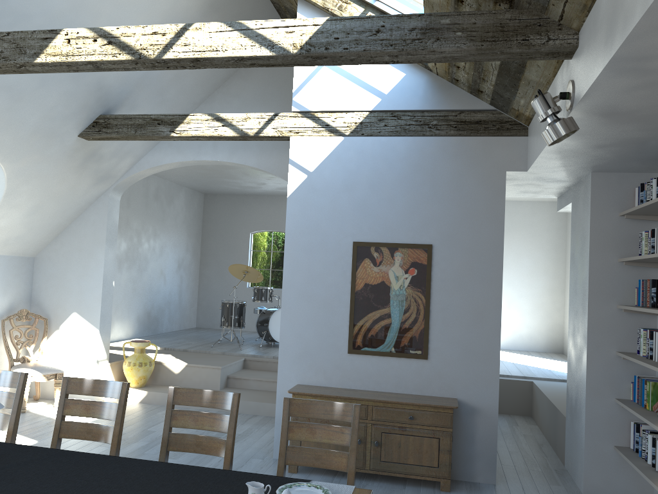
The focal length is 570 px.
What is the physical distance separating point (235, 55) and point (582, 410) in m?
4.09

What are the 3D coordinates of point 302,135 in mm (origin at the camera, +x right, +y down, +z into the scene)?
(-261, -1089, 5568)

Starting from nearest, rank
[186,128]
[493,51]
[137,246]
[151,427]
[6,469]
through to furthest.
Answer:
[6,469] → [493,51] → [186,128] → [151,427] → [137,246]

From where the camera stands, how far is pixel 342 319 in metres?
5.35

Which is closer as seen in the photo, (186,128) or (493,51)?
(493,51)

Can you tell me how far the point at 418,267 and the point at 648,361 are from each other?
196 cm

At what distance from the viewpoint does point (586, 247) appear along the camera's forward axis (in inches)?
200

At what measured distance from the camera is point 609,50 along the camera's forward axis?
257cm

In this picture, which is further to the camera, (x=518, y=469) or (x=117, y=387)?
(x=518, y=469)

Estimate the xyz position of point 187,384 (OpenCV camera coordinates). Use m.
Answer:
(-1.92, 1.86, 7.72)

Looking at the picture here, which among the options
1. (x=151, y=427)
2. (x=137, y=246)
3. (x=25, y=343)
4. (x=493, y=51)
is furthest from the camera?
(x=137, y=246)

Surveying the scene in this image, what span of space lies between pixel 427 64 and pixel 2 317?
5.80 meters

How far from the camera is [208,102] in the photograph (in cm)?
714

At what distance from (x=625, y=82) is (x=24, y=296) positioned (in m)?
7.18

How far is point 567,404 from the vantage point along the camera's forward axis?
18.3 ft

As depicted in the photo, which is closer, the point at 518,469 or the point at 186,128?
the point at 518,469

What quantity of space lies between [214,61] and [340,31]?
0.85 meters

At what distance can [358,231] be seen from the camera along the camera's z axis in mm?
5374

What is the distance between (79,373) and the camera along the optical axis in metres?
7.26

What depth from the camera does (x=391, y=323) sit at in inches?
207

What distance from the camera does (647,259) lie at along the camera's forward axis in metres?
4.36

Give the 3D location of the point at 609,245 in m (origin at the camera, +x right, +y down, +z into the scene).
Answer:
(2.43, -0.01, 4.93)

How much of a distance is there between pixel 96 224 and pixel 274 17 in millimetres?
3430
